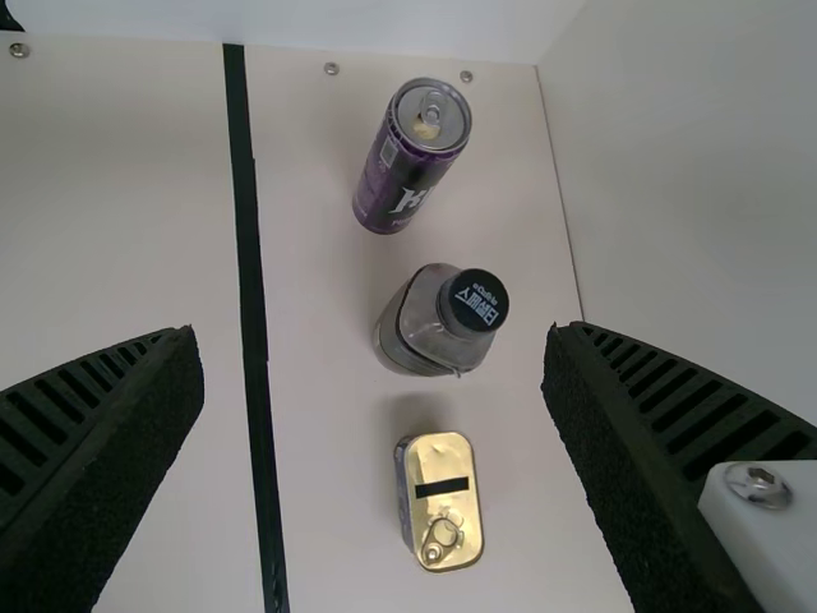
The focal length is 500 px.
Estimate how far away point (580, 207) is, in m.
0.494
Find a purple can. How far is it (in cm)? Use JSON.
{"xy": [406, 158], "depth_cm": 32.8}
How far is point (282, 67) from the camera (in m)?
0.466
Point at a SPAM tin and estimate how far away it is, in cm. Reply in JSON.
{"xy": [441, 499], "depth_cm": 37.9}
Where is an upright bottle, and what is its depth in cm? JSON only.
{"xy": [441, 321], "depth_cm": 29.8}
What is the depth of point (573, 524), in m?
0.450
